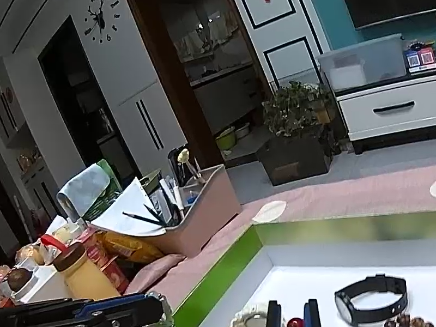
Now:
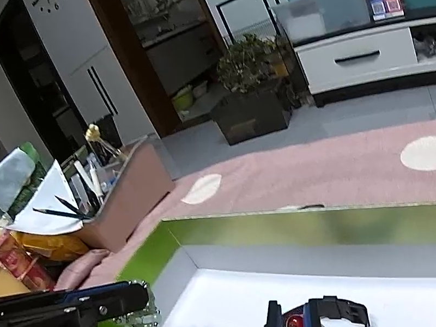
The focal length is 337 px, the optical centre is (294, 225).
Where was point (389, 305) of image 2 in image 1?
[420, 282]
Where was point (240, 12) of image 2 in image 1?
[286, 60]
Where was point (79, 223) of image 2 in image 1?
[162, 229]
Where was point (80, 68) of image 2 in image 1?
[130, 100]
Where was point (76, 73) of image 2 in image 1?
[124, 104]
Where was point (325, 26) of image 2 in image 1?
[365, 77]
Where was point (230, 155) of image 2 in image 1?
[273, 194]
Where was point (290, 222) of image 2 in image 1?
[349, 225]
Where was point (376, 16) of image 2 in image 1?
[412, 68]
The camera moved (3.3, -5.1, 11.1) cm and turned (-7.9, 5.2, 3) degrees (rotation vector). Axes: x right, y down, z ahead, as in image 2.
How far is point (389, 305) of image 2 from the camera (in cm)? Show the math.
Same point in image 1: (420, 282)
Lens distortion: too large to triangulate
Depth ≈ 23.5 cm
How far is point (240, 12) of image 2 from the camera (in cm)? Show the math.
Same point in image 1: (286, 60)
Lens distortion: too large to triangulate
Depth ≈ 172.6 cm
